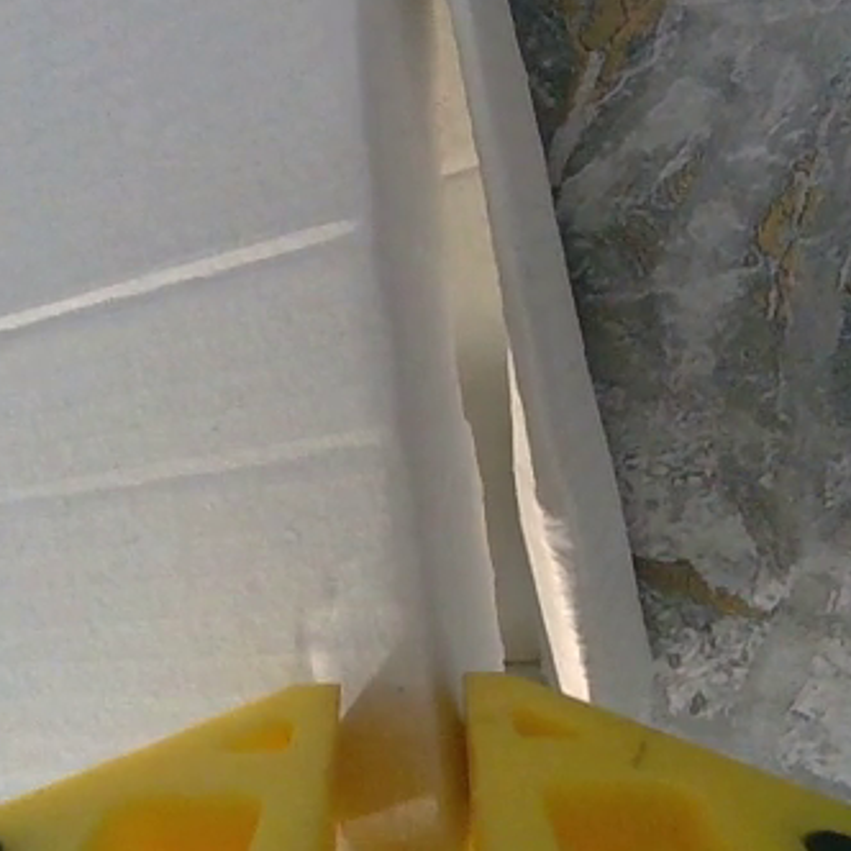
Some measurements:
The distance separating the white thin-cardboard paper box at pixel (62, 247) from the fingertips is 0.07 metres.
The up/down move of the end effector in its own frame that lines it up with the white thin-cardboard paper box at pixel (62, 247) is 0.03 metres up.
